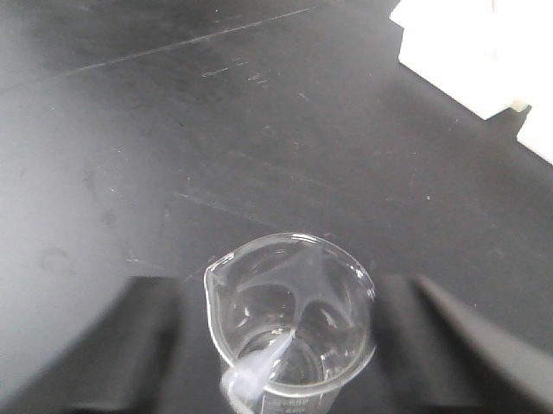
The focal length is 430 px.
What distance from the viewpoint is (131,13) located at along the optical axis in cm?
56.2

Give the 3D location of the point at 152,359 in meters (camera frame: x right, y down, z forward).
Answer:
(-0.025, 0.033, 0.086)

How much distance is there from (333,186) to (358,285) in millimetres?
133

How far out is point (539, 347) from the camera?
0.985ft

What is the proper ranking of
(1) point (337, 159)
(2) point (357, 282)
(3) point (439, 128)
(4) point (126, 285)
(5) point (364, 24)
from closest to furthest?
(2) point (357, 282), (4) point (126, 285), (1) point (337, 159), (3) point (439, 128), (5) point (364, 24)

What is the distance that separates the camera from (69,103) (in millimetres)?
432

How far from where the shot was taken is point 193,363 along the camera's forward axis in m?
0.27

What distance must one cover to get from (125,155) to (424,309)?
1.136 feet

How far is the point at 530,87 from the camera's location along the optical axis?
1.270 feet

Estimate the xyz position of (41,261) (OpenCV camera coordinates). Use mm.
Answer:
(-171, 50, 313)

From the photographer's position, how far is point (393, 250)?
13.62 inches

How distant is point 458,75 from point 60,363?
437mm

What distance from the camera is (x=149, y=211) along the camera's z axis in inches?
13.78

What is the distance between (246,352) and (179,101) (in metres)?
0.31

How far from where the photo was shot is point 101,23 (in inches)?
21.21

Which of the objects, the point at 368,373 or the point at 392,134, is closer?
the point at 368,373

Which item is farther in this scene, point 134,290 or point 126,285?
point 126,285

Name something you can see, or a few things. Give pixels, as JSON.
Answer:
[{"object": "transparent chemical", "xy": [333, 297]}]
